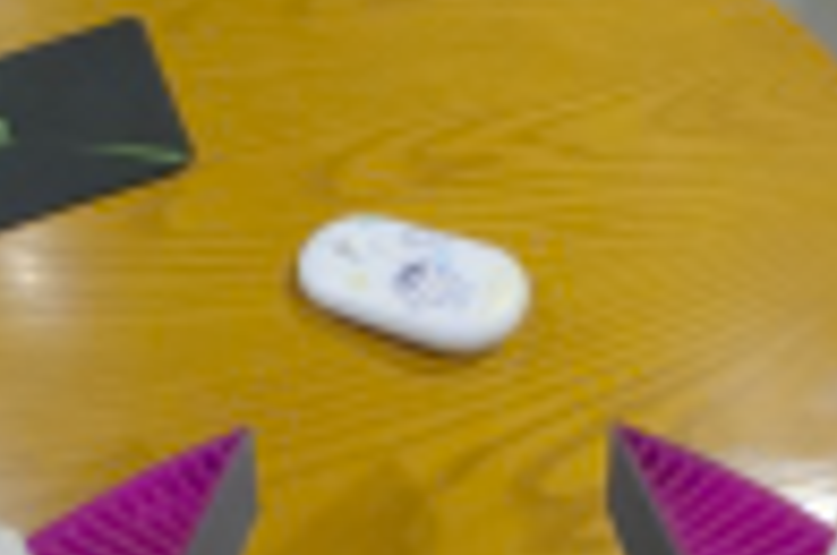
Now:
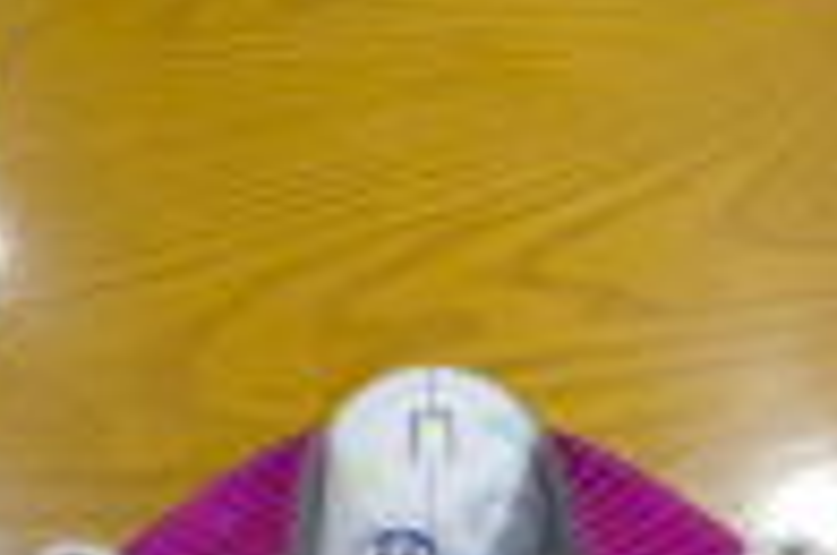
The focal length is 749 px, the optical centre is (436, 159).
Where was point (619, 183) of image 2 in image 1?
[585, 99]
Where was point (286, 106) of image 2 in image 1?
[379, 55]
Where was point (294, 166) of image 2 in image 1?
[387, 85]
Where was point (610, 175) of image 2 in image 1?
[580, 95]
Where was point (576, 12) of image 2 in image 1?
[565, 9]
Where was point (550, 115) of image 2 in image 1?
[544, 64]
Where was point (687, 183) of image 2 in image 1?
[628, 101]
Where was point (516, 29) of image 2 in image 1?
[525, 18]
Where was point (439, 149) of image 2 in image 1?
[475, 79]
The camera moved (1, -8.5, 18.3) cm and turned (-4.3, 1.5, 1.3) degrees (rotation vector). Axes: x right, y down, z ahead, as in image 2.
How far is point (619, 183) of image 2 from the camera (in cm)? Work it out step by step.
In image 1: (585, 99)
Lens distortion: small
Without the rotation = (585, 99) rotated by (4.3, -1.5, -1.3) degrees = (564, 39)
Shift in y = 39 - 183 = -144 px
Pixels from centre = 39 - 159 = -120 px
Depth = (focal length * move down - pixels from centre * move ahead) / shift = (749 * (-8.5) - (-120) * 18.3) / (-144) = (-6366.5 - (-2196)) / (-144) = -4170.5 / (-144) = 29.0 cm
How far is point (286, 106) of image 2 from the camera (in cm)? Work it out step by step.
In image 1: (379, 55)
Lens distortion: small
Without the rotation = (379, 55) rotated by (4.3, -1.5, -1.3) degrees = (355, -2)
Shift in y = -2 - 106 = -108 px
Pixels from centre = -2 - 159 = -161 px
Depth = (focal length * move down - pixels from centre * move ahead) / shift = (749 * (-8.5) - (-161) * 18.3) / (-108) = (-6366.5 - (-2946.3)) / (-108) = -3420.2 / (-108) = 31.7 cm
